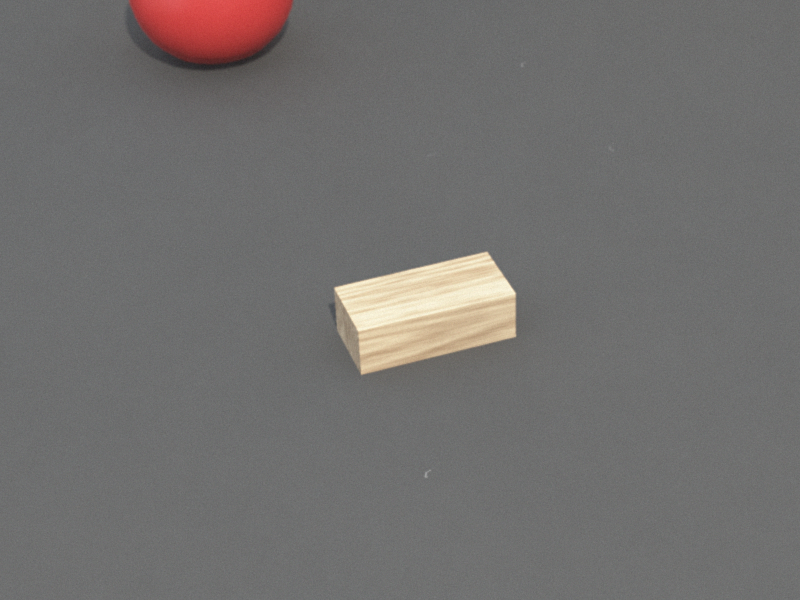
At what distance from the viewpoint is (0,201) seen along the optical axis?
2.198 ft

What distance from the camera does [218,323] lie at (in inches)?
23.93

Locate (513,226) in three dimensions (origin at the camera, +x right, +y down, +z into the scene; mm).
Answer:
(38, -25, 645)

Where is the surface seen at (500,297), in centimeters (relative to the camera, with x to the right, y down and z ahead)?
(3.1, -0.1, 58.5)

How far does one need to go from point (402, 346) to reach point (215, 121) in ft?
0.536

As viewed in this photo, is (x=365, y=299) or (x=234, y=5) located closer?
(x=365, y=299)

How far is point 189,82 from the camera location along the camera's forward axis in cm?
73.2

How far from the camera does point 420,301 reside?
23.04 inches

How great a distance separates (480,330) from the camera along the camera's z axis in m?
0.590

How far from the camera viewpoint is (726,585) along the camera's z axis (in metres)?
0.506

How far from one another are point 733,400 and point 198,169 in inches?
8.61

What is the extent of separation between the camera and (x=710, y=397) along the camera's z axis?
56.9 centimetres

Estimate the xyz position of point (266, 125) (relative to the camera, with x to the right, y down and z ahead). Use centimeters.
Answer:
(-4.9, -6.4, 70.4)

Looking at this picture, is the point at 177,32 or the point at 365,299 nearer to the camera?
the point at 365,299

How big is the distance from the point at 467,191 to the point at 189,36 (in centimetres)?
12.8

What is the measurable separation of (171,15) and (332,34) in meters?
0.076

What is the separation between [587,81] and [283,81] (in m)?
0.115

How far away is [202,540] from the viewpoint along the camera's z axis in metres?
0.528

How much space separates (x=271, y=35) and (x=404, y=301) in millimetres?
182

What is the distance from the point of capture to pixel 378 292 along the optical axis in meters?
0.590
